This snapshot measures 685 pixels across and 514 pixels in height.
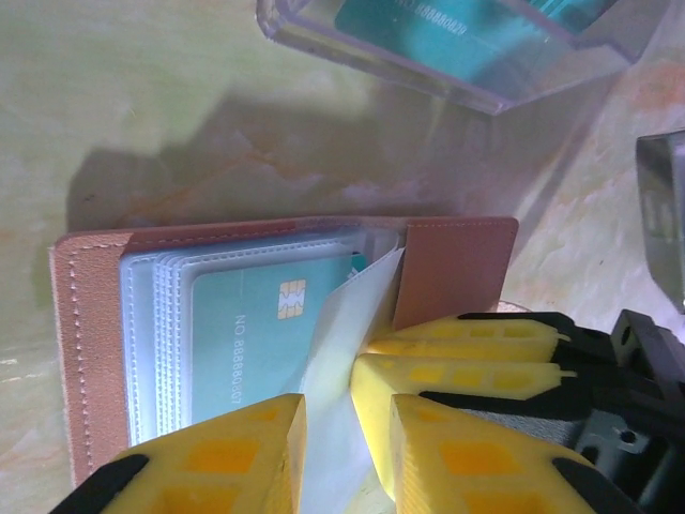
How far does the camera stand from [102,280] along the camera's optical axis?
0.093 metres

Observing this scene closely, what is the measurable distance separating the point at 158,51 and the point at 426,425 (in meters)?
0.093

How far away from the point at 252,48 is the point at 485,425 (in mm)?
97

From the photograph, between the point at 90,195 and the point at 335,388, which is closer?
the point at 90,195

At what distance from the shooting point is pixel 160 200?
100 millimetres

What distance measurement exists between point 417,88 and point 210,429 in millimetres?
118

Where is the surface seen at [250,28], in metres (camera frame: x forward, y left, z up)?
(0.100, 0.022, 0.055)

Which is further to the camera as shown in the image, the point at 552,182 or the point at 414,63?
the point at 552,182

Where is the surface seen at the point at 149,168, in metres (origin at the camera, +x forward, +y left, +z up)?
(0.096, 0.044, 0.020)

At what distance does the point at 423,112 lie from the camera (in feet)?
0.469

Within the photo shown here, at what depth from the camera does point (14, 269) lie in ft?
0.284

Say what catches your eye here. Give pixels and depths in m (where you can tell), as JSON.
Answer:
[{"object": "card holder", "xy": [455, 269], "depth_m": 0.157}, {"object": "clear page", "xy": [345, 311]}]

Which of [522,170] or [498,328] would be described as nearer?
[498,328]

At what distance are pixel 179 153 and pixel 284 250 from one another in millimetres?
34

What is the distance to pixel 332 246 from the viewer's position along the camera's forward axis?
0.388 feet

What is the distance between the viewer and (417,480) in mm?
63

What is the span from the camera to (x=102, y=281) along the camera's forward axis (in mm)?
93

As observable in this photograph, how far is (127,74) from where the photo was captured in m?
0.088
